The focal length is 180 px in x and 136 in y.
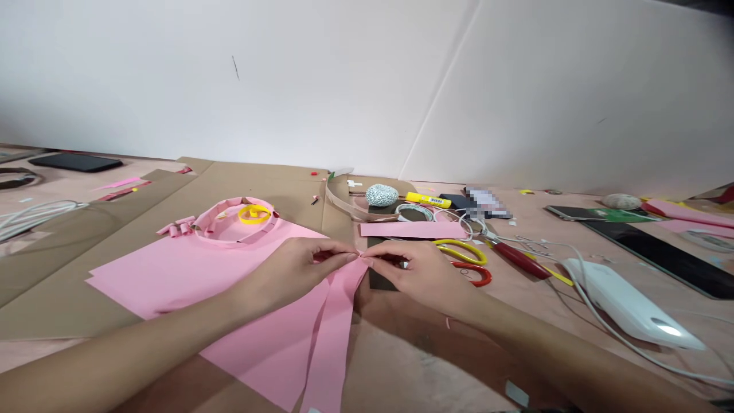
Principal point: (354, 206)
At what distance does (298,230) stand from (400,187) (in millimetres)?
360

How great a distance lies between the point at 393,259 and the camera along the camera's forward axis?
0.840 ft

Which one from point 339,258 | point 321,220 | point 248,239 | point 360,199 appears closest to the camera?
point 339,258

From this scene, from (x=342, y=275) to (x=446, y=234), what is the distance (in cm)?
24.8

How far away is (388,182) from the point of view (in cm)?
57.6

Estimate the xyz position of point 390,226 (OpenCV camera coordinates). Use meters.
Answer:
(0.075, 0.056, 0.377)

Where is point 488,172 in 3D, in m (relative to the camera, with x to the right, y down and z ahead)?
(0.499, -0.166, 0.676)

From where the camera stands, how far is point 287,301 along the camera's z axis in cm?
17.6

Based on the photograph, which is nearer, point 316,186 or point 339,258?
point 339,258

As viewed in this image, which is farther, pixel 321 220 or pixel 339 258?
pixel 321 220

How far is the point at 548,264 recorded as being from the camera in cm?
36.9

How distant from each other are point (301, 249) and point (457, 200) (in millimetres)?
464

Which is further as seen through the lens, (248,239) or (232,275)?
(248,239)

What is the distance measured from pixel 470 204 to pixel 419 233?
224mm

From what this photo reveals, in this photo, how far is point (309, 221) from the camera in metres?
0.360

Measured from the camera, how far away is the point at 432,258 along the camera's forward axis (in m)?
0.196

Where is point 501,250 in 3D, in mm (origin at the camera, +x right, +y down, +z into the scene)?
(296, 120, 366)

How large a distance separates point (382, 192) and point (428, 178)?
29.7cm

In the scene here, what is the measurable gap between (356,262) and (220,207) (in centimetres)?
27.5

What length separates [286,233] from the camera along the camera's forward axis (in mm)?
324

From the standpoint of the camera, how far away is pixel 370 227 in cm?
36.7

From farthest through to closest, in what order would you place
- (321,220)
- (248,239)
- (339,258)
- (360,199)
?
(360,199)
(321,220)
(248,239)
(339,258)

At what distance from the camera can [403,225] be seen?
1.253 ft
